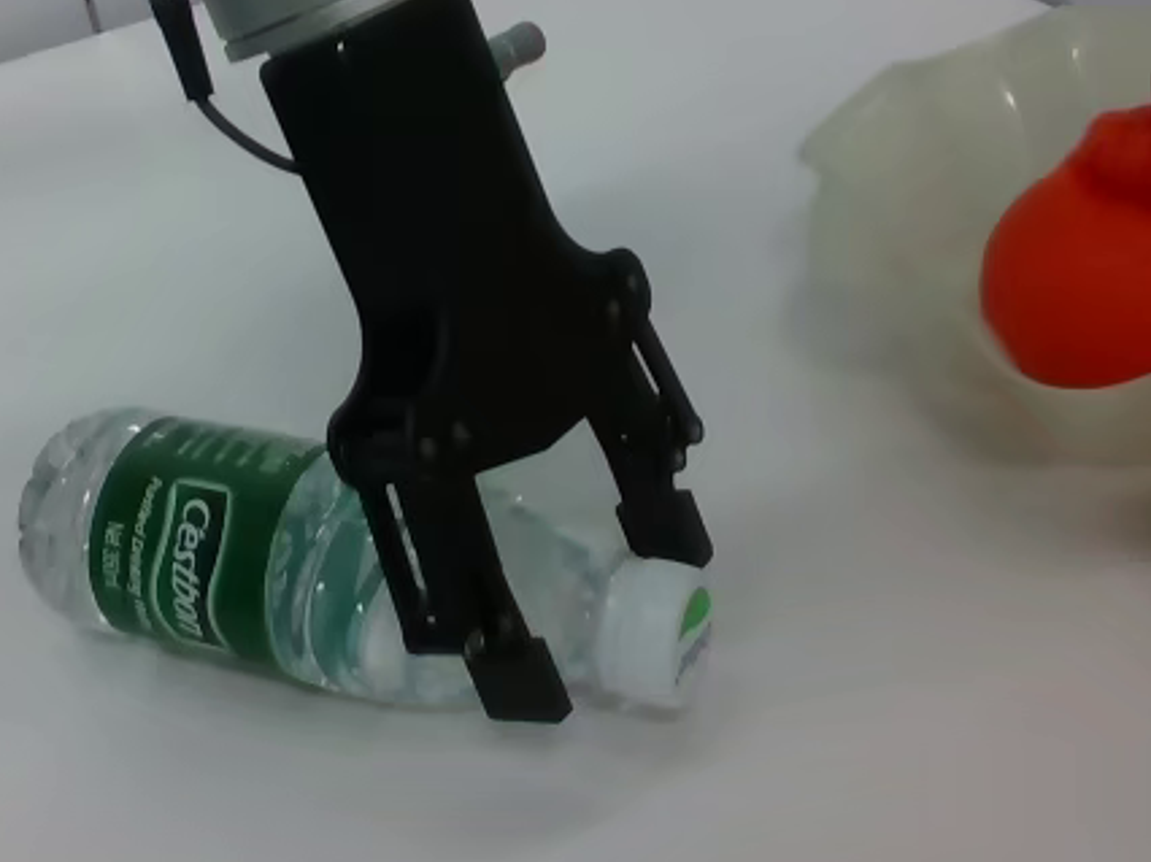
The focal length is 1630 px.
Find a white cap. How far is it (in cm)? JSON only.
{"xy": [652, 636], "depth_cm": 36.4}
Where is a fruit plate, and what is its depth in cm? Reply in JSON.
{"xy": [928, 155], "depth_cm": 52.0}
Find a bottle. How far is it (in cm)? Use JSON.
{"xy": [201, 539], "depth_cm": 40.0}
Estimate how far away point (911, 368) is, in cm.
48.8
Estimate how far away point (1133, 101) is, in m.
0.536
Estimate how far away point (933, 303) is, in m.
0.443
